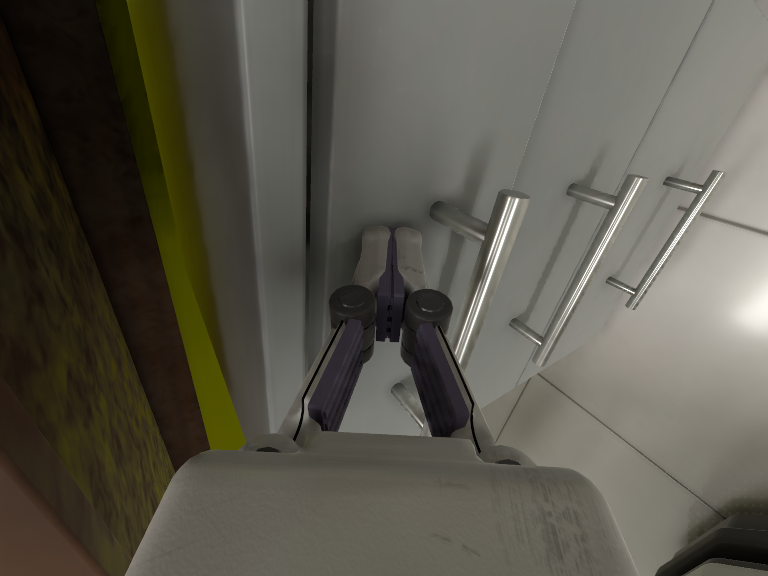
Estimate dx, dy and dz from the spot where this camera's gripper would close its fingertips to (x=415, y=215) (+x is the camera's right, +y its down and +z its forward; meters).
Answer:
(0.012, -0.026, 0.016)

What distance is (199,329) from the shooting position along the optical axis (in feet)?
2.482

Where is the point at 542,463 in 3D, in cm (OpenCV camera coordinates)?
(37.4, 41.4, 76.5)

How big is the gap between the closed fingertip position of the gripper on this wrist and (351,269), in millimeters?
20

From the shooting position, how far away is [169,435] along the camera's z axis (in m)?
0.775

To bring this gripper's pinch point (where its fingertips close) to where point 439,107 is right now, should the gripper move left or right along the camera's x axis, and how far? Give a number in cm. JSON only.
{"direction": "right", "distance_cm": 1.9}

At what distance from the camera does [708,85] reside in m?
0.294

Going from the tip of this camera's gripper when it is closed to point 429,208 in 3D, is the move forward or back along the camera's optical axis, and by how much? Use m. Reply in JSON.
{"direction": "forward", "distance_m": 0.019}

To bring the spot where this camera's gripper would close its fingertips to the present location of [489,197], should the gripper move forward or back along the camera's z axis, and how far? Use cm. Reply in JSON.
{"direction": "forward", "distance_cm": 4.1}

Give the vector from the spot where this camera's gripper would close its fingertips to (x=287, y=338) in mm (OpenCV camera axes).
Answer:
(-50, 33, 24)

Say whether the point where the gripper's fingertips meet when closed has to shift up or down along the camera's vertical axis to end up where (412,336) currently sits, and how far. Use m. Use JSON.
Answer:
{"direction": "down", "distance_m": 0.024}

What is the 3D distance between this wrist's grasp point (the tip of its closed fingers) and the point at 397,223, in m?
0.025

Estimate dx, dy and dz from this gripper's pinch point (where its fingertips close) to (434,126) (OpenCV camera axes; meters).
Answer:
(0.018, -0.058, -0.003)

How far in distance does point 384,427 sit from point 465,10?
0.246 m

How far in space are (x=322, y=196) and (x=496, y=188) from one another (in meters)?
0.101

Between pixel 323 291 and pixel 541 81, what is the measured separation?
5.64 inches

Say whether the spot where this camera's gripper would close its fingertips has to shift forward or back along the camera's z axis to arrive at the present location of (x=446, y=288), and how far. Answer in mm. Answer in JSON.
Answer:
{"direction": "forward", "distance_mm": 63}

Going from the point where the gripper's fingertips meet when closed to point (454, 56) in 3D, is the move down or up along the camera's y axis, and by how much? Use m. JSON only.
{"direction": "up", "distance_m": 0.079}

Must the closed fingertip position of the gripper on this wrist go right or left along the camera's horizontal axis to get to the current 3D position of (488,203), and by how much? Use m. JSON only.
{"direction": "right", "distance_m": 0.055}

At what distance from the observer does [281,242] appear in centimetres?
13.2
